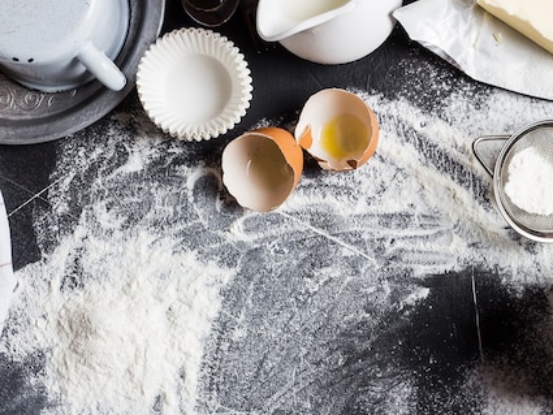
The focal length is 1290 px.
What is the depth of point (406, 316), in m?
0.717
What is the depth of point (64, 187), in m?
0.723
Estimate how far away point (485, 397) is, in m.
0.712
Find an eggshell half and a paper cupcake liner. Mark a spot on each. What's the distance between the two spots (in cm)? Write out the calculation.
Eggshell half: at (337, 129), depth ≈ 71.3 cm
Paper cupcake liner: at (194, 83), depth ≈ 71.7 cm
Difference across the image ≈ 8.4 cm
Depth difference = 71.7 − 71.3 = 0.4 cm
Total distance = √(difference across the image² + depth difference²) = √(8.4² + 0.4²) = 8.4 cm
